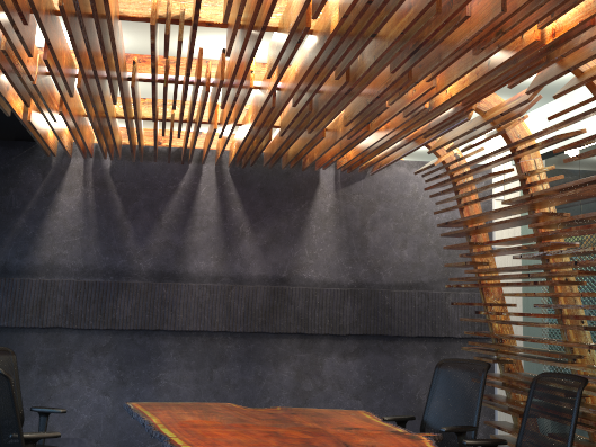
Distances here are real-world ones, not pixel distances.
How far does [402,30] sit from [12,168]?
6.27 m

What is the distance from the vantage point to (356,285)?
10.5 metres

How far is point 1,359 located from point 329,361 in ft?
12.2

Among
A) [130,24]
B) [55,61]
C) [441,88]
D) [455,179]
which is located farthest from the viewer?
[455,179]

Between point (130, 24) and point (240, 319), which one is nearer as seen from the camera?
point (130, 24)

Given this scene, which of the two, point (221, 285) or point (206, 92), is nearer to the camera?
point (206, 92)

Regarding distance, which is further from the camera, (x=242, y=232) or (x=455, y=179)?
(x=242, y=232)

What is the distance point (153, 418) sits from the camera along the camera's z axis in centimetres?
715

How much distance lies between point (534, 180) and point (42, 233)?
5083 mm

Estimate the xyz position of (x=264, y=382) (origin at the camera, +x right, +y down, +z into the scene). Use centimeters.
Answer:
(-32, 152, 1030)

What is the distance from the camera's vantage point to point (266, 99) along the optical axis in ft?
21.9

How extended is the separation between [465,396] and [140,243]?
160 inches

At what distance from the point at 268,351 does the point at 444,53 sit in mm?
5561

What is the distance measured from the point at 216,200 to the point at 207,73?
3.90 meters

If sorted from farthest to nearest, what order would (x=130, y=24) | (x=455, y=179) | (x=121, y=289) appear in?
(x=121, y=289) → (x=455, y=179) → (x=130, y=24)

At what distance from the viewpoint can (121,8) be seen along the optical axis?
5382 millimetres

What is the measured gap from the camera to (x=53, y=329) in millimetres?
10060

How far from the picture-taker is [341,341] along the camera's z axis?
410 inches

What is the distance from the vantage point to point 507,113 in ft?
21.6

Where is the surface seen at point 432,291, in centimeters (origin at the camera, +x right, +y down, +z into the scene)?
(140, 69, 1059)

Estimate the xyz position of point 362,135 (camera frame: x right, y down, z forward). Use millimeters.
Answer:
(520, -703, 8055)

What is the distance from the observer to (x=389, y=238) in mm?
10565

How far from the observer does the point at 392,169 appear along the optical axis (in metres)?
10.6
